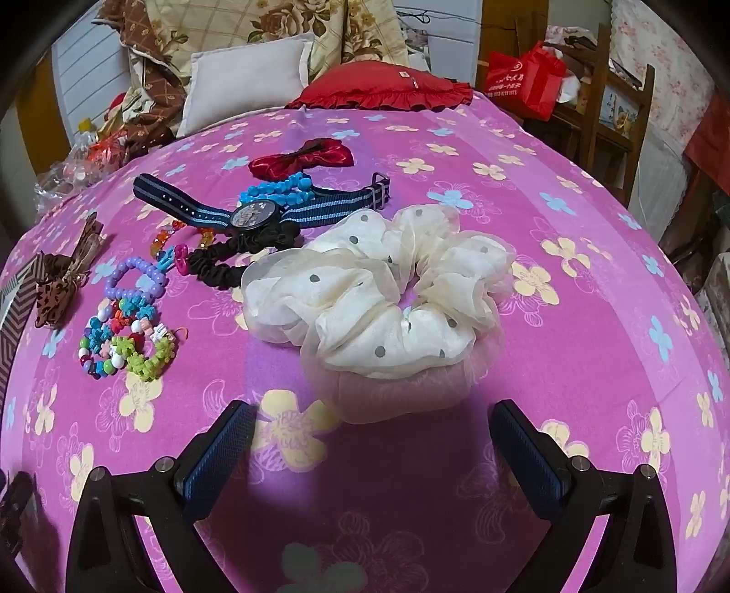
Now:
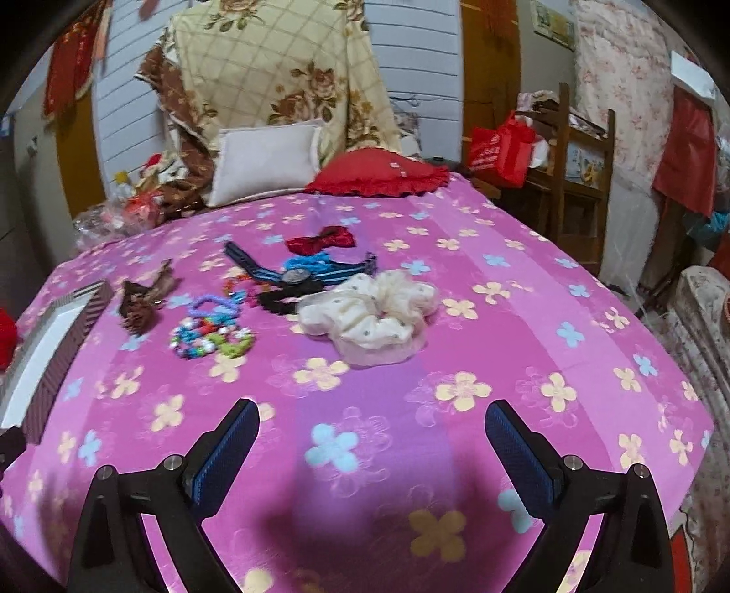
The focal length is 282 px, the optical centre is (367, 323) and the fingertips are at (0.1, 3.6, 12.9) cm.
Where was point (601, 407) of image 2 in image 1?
[684, 458]
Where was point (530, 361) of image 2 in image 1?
[631, 391]
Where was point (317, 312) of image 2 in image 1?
[275, 299]
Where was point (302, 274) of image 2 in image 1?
[263, 212]
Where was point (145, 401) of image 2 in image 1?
[60, 447]
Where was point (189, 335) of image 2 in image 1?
[96, 335]
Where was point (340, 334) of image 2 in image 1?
[324, 357]
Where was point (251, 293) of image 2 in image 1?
[182, 251]
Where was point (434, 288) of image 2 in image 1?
[500, 246]
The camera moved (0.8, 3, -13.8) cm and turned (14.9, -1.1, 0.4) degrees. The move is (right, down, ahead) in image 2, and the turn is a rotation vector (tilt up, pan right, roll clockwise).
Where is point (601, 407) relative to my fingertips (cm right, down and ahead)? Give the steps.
In image 1: (684, 458)
Lens distortion: too large to triangulate
Depth by eye ≈ 18.0 cm
Right of the camera ≈ 21.1 cm
Down from the camera ≈ 7.6 cm
From the fingertips = (right, down, depth) − fingertips = (21.1, 7.6, 18.0) − (0.1, 3.6, 12.9) = (21.0, 4.0, 5.1) cm
Would closing now pinch that exact spot? no
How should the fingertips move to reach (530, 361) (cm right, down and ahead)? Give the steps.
In image 1: (631, 391)
Lens distortion: too large to triangulate
Depth by eye ≈ 23.0 cm
Right of the camera ≈ 15.2 cm
Down from the camera ≈ 3.6 cm
From the fingertips = (right, down, depth) − fingertips = (15.2, 3.6, 23.0) − (0.1, 3.6, 12.9) = (15.1, 0.0, 10.1) cm
Would closing now pinch that exact spot? no
